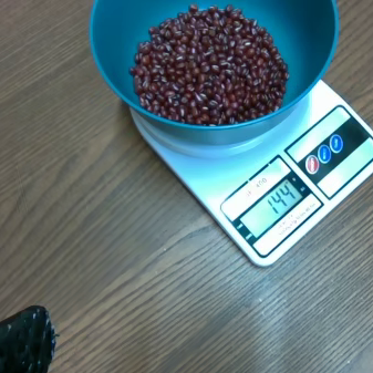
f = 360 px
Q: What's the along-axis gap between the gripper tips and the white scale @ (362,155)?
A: 217 mm
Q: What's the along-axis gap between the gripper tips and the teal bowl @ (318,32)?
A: 216 mm
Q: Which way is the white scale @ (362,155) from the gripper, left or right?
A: right
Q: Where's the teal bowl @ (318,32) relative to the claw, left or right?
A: right
